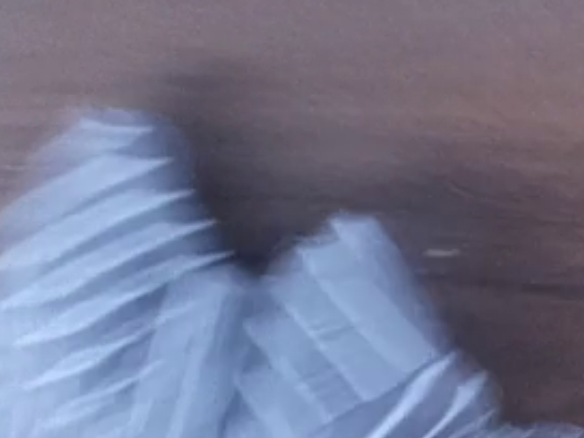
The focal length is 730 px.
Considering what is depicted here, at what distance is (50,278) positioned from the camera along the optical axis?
16.8cm

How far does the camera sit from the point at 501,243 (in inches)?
5.72

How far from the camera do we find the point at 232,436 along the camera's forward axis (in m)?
0.150

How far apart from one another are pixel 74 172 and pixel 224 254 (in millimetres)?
45

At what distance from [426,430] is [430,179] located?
5.2 centimetres

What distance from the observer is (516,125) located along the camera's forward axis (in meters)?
0.150

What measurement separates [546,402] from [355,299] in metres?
0.045

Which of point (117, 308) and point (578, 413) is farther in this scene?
point (117, 308)

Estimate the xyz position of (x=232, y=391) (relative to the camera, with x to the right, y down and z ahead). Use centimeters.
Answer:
(-1.3, 3.6, 15.2)

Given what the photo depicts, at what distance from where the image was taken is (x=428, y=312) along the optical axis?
146 millimetres

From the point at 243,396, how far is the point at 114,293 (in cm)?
3.8

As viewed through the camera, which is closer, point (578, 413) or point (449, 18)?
point (578, 413)

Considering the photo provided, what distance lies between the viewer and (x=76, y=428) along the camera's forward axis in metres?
0.159

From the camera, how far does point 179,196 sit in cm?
16.4

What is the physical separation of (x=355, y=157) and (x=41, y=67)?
87 mm

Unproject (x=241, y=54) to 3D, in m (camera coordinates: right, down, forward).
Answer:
(-0.012, -0.038, 0.168)

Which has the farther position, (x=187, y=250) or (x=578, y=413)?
(x=187, y=250)

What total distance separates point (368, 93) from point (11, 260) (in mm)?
93

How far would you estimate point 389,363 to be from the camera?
0.477 ft

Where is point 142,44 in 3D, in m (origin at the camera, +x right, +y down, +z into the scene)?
(-0.037, -0.043, 0.175)

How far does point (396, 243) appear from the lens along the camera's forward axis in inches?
5.92
